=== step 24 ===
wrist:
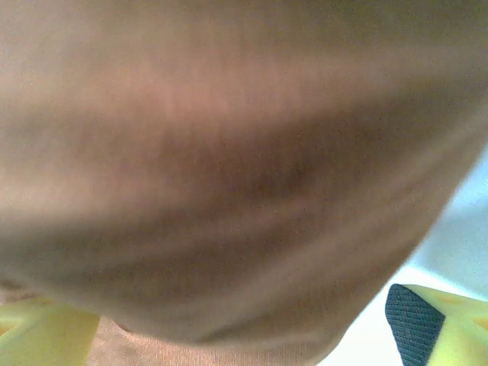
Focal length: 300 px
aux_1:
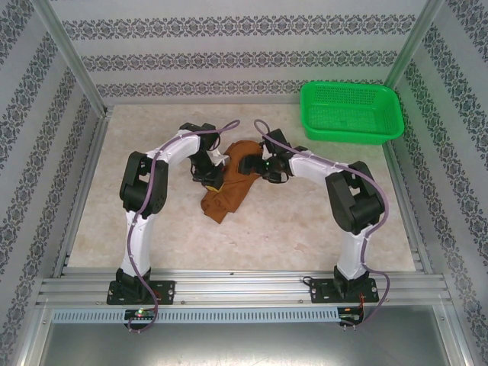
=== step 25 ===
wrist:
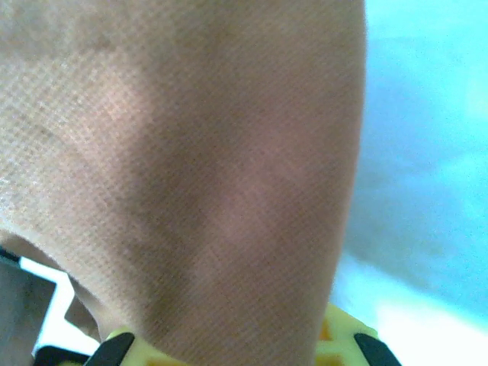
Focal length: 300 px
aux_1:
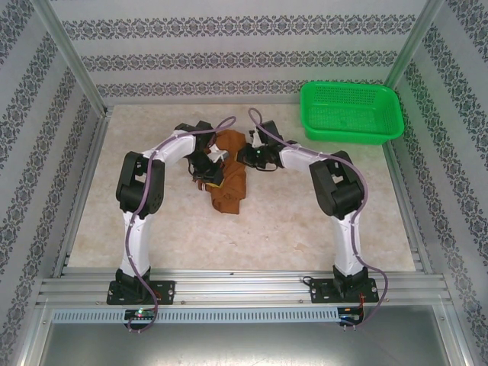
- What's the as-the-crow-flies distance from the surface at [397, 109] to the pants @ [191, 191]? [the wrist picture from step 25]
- ~0.079 m
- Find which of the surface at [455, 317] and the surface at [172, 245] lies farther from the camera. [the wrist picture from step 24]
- The more distant is the surface at [172, 245].
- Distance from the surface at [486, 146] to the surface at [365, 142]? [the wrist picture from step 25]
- That's roughly 0.034 m.
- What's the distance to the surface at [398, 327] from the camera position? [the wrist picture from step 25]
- Somewhere near 0.102 m.
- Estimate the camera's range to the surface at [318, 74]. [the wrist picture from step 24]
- Somewhere near 0.099 m.
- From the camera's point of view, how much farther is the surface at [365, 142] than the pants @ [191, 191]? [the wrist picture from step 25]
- Close to 0.049 m.
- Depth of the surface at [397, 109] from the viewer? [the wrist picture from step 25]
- It's roughly 0.100 m from the lens.
